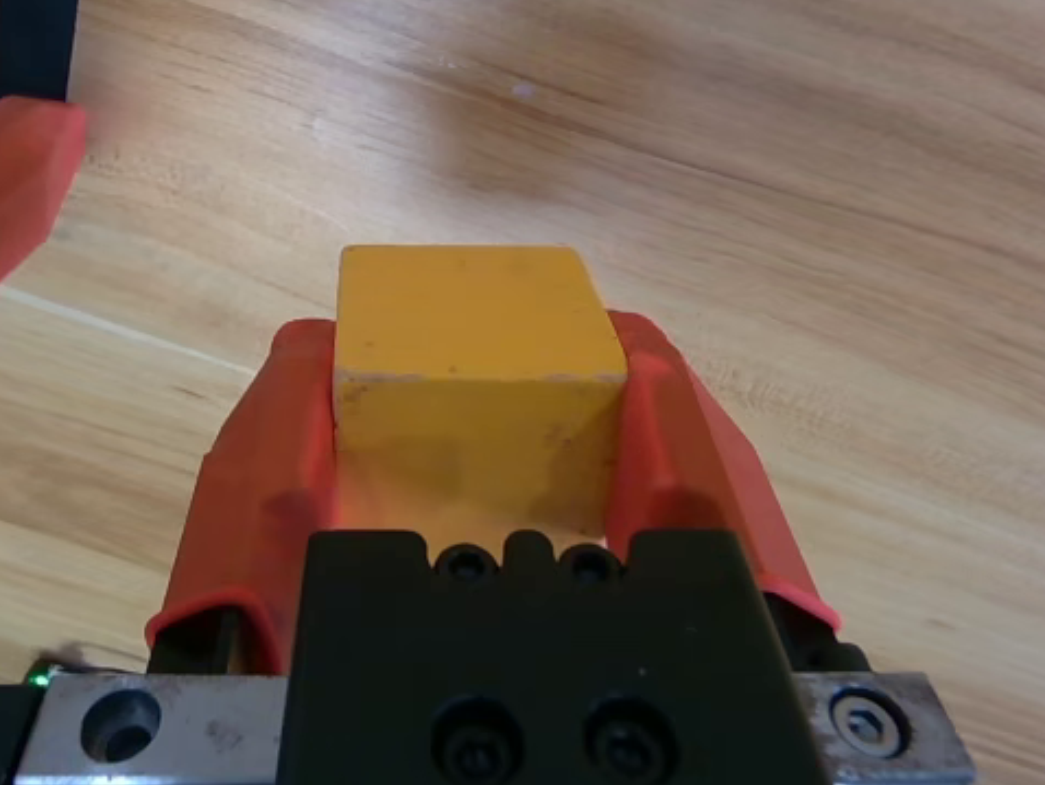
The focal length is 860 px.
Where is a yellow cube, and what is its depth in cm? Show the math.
Position in the image: (477, 355)
Endpoints: (335, 401), (619, 401)
Size in pixels = 619 - 335 = 284 px
Real size ≈ 4.0 cm
Depth = focal length · real size / size in pixels = 860 · 4.0 / 284 = 12.1 cm
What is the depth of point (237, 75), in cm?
20.3
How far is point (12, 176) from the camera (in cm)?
17.5
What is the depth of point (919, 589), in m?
0.253
